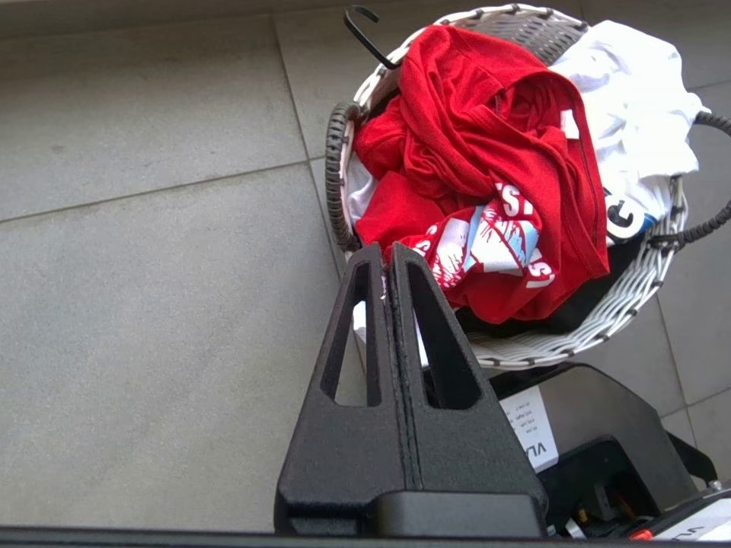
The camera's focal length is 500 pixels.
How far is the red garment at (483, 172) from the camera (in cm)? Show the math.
Actual size ~ 24.0 cm
Edges: (388, 105), (607, 261)
Apparent size = sqrt((607 - 388)**2 + (261 - 105)**2) = 269 px
Depth = focal length * actual size / apparent size = 500 * 24.0 / 269 = 44.6 cm
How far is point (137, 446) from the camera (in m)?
0.691
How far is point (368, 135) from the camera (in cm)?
45.5
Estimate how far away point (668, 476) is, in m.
0.603
